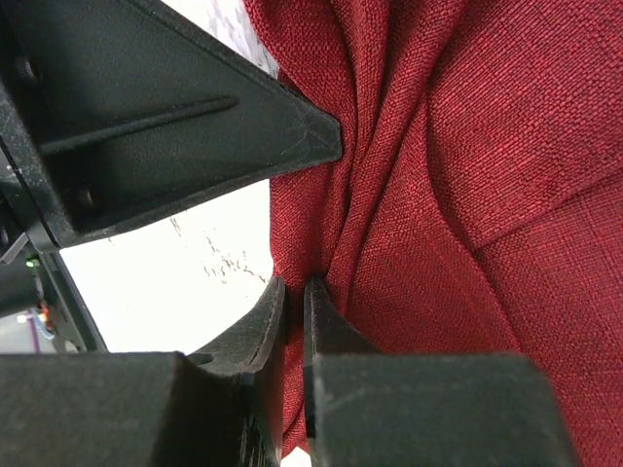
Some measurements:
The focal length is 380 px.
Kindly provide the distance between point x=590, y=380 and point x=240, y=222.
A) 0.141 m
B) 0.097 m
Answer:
A
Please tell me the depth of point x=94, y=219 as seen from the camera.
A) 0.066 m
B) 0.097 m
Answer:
B
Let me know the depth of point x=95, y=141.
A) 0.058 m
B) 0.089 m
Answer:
B
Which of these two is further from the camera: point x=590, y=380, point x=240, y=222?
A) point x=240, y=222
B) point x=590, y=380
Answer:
A
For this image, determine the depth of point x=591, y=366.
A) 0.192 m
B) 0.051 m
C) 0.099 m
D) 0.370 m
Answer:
C
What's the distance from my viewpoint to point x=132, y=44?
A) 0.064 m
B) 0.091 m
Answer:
B
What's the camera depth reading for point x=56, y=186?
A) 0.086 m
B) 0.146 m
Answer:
A
